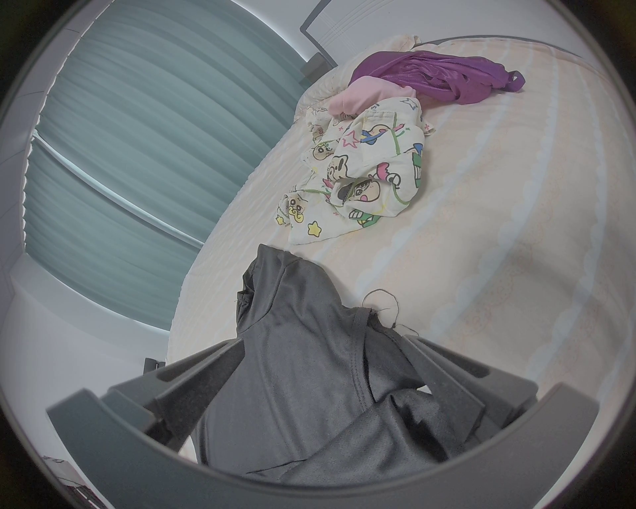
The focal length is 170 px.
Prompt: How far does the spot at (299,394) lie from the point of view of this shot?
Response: 0.150 meters

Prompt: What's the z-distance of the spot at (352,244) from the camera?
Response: 0.199 meters

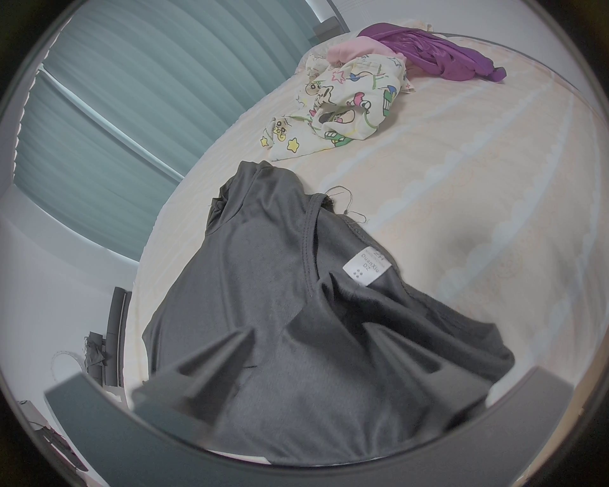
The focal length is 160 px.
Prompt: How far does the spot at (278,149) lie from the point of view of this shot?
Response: 0.247 meters

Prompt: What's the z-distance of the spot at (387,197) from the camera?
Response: 0.137 meters

